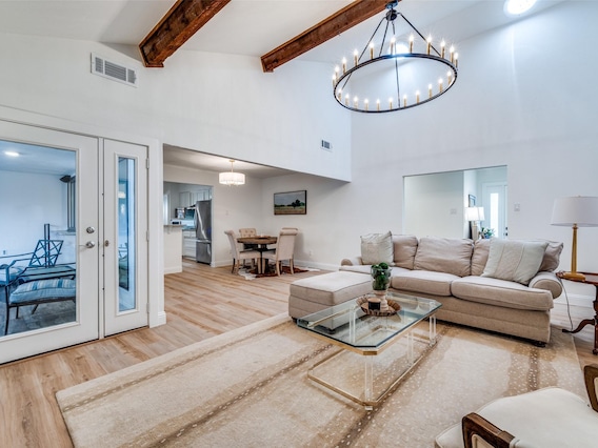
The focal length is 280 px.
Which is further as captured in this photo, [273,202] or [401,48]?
[273,202]

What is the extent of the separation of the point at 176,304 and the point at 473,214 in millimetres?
5713

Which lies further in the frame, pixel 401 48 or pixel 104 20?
pixel 401 48

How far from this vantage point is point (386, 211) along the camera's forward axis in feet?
18.2

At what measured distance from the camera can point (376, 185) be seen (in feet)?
18.8

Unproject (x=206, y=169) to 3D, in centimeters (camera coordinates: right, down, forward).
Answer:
(-211, -125, 652)

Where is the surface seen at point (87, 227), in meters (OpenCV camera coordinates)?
(-1.96, 0.03, 2.65)

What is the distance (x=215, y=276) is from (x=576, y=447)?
218 inches

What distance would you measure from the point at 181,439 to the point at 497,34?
6.18m

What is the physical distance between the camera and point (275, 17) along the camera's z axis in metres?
3.20

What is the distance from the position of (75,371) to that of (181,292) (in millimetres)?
2263

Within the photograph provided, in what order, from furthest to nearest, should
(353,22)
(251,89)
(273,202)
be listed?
(273,202), (251,89), (353,22)

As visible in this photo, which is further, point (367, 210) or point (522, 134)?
point (367, 210)

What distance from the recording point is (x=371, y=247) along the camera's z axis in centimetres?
409

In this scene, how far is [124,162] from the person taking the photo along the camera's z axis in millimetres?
2899

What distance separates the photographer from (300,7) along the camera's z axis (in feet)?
10.3

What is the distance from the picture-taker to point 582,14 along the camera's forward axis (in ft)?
12.2

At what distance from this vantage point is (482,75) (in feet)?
14.7

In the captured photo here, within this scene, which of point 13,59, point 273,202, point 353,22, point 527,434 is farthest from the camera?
point 273,202

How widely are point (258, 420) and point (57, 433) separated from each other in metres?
1.08

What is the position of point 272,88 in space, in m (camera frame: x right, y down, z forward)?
(-0.42, -2.12, 4.43)

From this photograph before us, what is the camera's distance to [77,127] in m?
2.54

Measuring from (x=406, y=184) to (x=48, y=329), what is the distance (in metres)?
5.65
